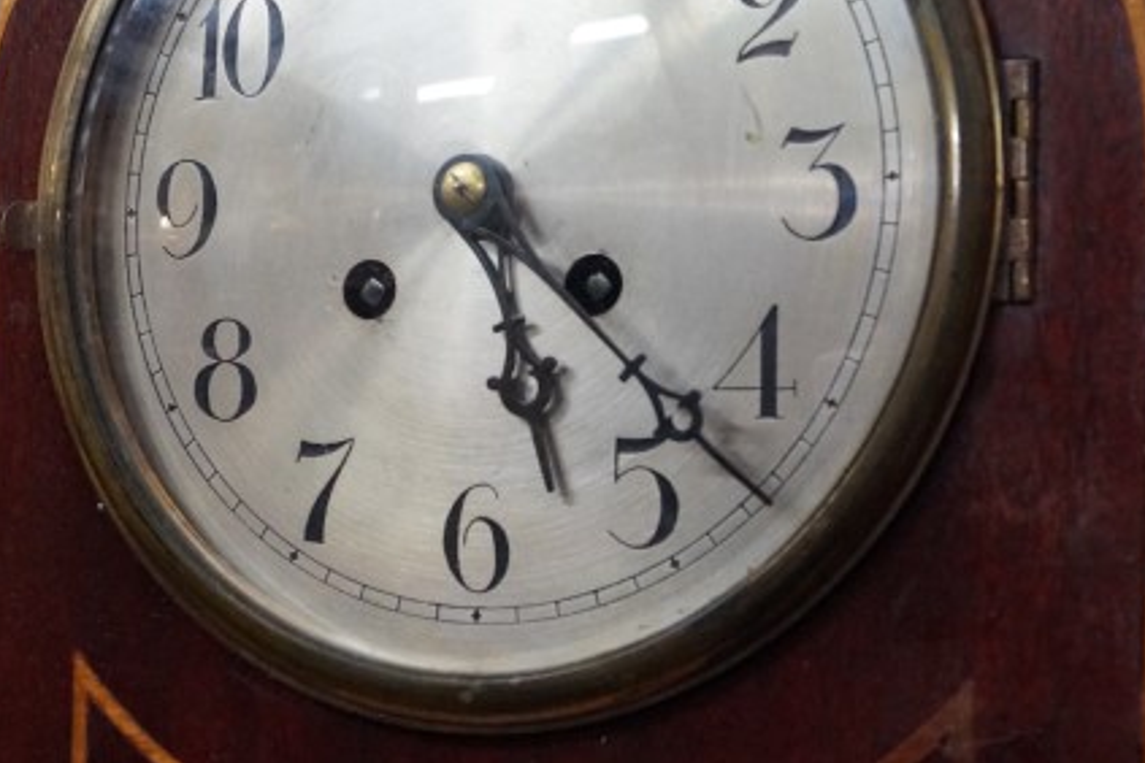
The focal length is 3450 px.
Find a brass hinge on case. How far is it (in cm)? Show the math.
Pixel: (1019, 182)
Edge pixels: (1019, 298), (1021, 55)
Size in pixels = sqrt((1021 - 1019)^2 + (298 - 55)^2) = 243 px
True size: about 3.8 cm
Distance = focal length * true size / size in pixels = 3450 * 3.8 / 243 = 54.0 cm
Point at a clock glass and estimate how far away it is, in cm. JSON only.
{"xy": [515, 206], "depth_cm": 57.5}
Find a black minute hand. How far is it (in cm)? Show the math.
Pixel: (507, 234)
Edge pixels: (442, 166), (759, 499)
Size in pixels = sqrt((759 - 442)^2 + (499 - 166)^2) = 460 px
True size: about 7.6 cm
Distance = focal length * true size / size in pixels = 3450 * 7.6 / 460 = 57.0 cm
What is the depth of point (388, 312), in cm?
58.5
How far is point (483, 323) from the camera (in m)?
0.578
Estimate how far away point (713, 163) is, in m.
0.564
